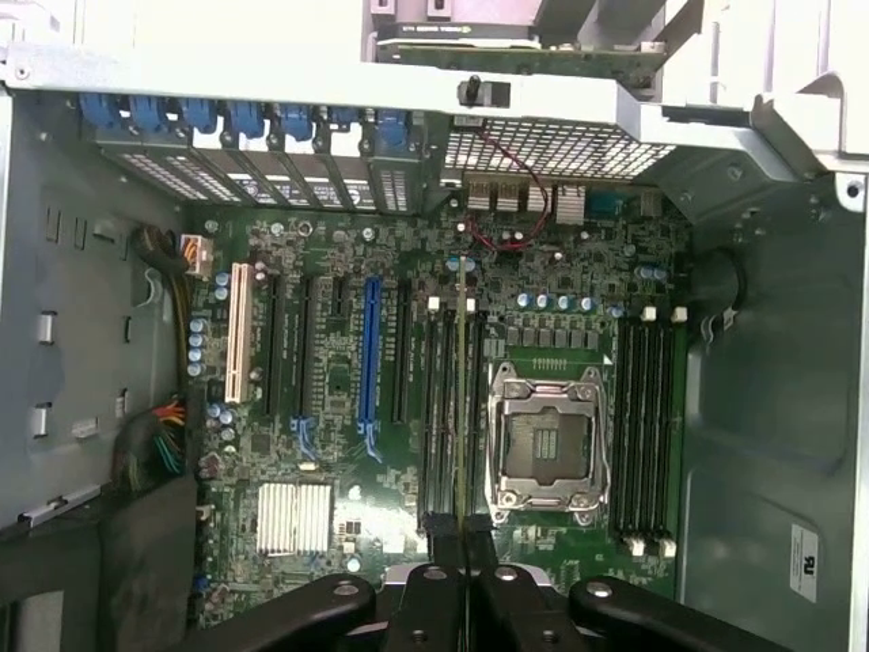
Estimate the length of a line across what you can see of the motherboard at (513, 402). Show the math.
Actual span ~ 30.7 cm
Endpoints: (207, 417), (683, 394)
Apparent span = sqrt((683 - 207)**2 + (417 - 394)**2) = 477 px
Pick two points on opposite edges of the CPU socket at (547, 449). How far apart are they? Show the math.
Actual span ~ 8.2 cm
Endpoints: (547, 509), (549, 380)
Apparent span = sqrt((549 - 547)**2 + (509 - 380)**2) = 129 px
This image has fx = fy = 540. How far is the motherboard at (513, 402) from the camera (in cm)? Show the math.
Depth = focal length * actual span / apparent span = 540 * 30.7 / 477 = 34.8 cm
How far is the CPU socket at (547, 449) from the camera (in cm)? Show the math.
Depth = focal length * actual span / apparent span = 540 * 8.2 / 129 = 34.3 cm
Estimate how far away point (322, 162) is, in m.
0.250
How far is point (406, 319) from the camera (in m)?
0.338
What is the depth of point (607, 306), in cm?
34.9
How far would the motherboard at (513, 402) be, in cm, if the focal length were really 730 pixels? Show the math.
Depth = focal length * actual span / apparent span = 730 * 30.7 / 477 = 47.0 cm
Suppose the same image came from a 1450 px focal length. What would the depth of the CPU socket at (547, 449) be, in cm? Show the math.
Depth = focal length * actual span / apparent span = 1450 * 8.2 / 129 = 92.2 cm
